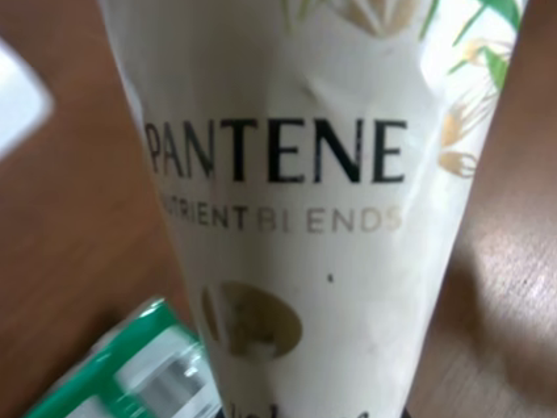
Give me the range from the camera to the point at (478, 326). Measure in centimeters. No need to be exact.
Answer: 38 centimeters
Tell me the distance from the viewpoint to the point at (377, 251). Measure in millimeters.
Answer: 51 millimeters
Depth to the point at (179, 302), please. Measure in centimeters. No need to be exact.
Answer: 34 centimeters
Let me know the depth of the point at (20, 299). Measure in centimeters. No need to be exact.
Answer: 32 centimeters
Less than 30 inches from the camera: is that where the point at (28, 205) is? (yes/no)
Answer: yes
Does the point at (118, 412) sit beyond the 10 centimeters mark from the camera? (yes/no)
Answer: yes
